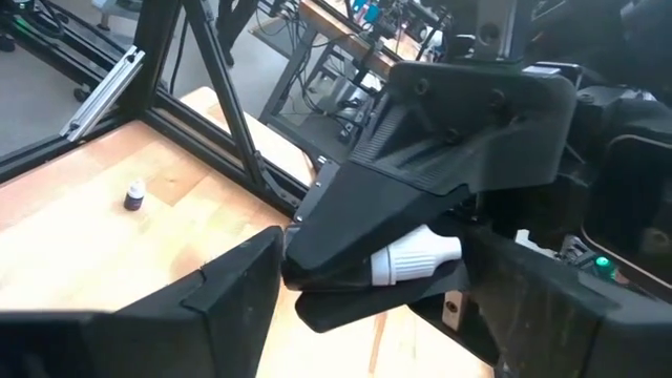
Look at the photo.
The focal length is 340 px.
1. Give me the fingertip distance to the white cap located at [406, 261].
The gap is 21 mm.
